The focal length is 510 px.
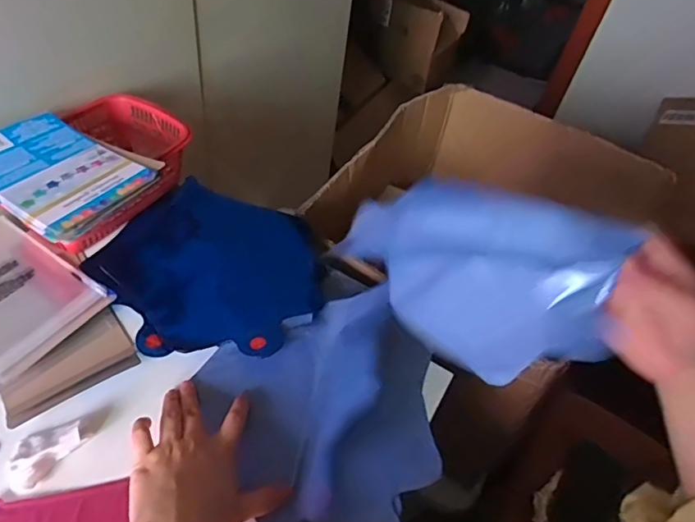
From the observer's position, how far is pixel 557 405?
989 mm

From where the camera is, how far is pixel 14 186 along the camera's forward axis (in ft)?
1.571

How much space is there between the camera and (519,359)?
0.401 m

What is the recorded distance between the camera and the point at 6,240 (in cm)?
60.0

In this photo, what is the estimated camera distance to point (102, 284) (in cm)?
52.3

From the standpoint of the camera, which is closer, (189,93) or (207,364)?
(207,364)

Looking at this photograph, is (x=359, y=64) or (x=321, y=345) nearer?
(x=321, y=345)

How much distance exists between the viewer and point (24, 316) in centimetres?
59.6

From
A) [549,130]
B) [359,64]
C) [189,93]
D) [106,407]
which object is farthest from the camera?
[359,64]

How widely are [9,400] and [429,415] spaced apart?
14.94 inches

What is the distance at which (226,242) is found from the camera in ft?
2.028

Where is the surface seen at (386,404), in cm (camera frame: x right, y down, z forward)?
(3.7, 14.0, 50.8)

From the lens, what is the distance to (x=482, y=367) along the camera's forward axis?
1.363 feet

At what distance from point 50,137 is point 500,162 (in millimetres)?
800

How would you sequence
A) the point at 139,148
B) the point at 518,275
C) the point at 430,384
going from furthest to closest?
the point at 139,148
the point at 430,384
the point at 518,275

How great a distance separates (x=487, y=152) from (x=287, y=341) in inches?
26.72

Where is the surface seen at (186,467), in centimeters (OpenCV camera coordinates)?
(-11.8, 15.1, 37.0)

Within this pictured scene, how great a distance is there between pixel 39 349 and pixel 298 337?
0.248 meters

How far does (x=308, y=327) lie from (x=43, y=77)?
1.581ft

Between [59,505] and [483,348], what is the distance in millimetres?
356

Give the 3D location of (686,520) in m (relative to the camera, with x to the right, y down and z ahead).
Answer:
(0.242, 0.186, 0.387)

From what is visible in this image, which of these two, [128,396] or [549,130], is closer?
[128,396]

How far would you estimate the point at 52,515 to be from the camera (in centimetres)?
39.0
